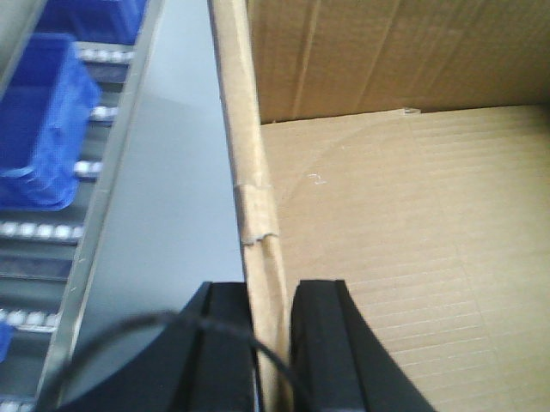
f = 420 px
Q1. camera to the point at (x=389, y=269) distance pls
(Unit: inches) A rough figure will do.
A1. Approx. 12 inches.

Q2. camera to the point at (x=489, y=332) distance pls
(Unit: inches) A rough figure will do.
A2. Approx. 11 inches.

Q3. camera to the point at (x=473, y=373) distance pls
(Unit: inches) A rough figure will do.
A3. Approx. 11 inches.

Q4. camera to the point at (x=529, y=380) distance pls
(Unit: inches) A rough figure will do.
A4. Approx. 11 inches.

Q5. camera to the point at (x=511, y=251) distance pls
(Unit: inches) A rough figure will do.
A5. Approx. 12 inches.

